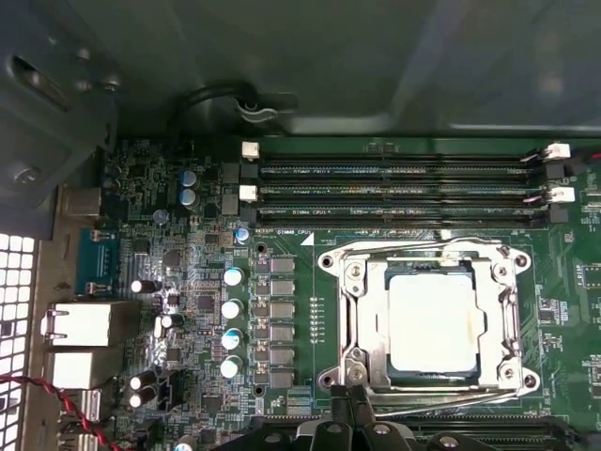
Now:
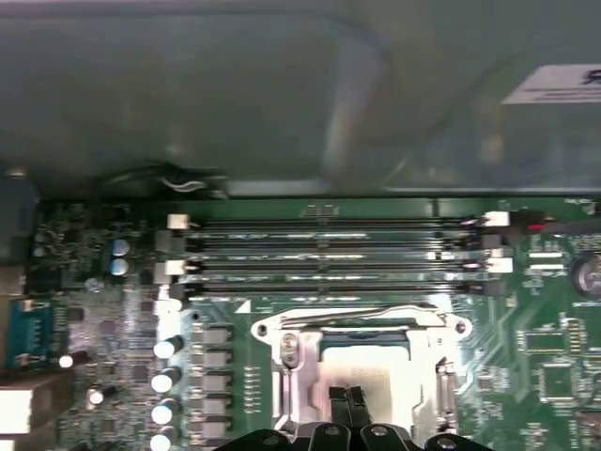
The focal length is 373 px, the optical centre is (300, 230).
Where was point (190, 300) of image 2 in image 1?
[256, 232]
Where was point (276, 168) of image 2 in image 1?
[353, 92]
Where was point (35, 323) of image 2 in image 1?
[104, 251]
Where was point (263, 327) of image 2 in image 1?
[327, 259]
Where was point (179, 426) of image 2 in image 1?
[244, 355]
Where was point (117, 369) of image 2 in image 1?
[183, 299]
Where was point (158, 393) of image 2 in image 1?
[224, 321]
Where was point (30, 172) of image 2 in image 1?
[123, 83]
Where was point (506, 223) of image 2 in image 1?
[568, 154]
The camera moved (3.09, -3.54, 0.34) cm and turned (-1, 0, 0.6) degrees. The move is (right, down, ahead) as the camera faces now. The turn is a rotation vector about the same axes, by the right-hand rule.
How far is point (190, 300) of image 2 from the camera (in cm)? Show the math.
Same point in image 1: (256, 232)
Lens distortion: small
Without the rotation = (256, 232) rotated by (1, 0, -0.6) degrees = (256, 226)
Shift in y = 226 - 300 = -74 px
Pixels from centre = 226 - 230 = -4 px
Depth = (focal length * move down - pixels from centre * move ahead) / shift = (373 * (-3.54) - (-4) * 0.34) / (-74) = (-1320.42 - (-1.36)) / (-74) = -1319.06 / (-74) = 17.8 cm
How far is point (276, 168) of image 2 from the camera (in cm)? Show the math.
Same point in image 1: (353, 92)
Lens distortion: small
Without the rotation = (353, 92) rotated by (1, 0, -0.6) degrees = (352, 84)
Shift in y = 84 - 168 = -84 px
Pixels from centre = 84 - 230 = -146 px
Depth = (focal length * move down - pixels from centre * move ahead) / shift = (373 * (-3.54) - (-146) * 0.34) / (-84) = (-1320.42 - (-49.64)) / (-84) = -1270.78 / (-84) = 15.1 cm
